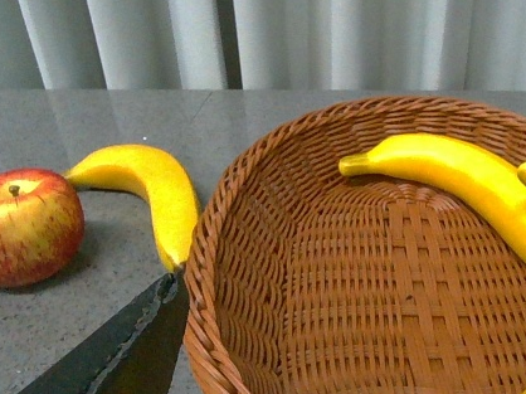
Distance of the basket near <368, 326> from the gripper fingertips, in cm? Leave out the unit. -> 19.0
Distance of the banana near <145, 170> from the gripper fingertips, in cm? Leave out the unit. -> 32.9
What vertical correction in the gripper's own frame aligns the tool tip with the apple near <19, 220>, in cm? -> down by 10.9
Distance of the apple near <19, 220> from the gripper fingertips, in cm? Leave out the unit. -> 28.4
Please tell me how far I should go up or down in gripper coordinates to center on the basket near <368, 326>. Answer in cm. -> down by 14.6
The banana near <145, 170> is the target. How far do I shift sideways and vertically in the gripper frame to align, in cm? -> left by 15.6; down by 12.6
